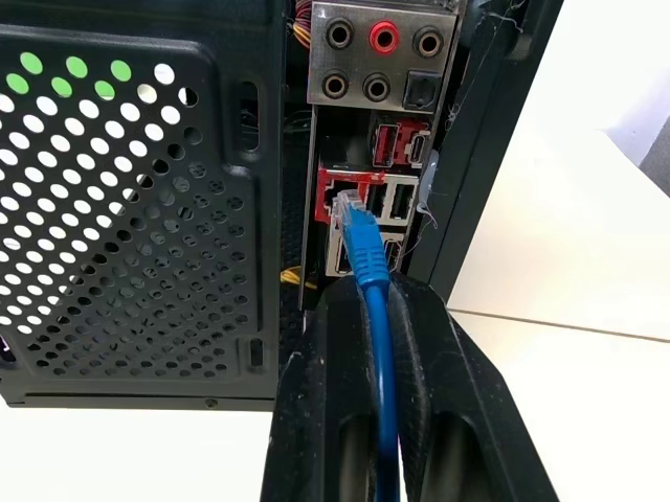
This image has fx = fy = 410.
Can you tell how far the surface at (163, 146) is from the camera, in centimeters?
11.8 centimeters.
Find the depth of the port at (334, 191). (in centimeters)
13.2 centimeters.
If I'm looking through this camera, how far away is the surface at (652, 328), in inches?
10.8 inches.
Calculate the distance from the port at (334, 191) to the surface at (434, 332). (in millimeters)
73 millimeters.
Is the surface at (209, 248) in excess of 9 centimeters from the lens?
Yes.
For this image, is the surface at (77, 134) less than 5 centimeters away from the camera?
No.
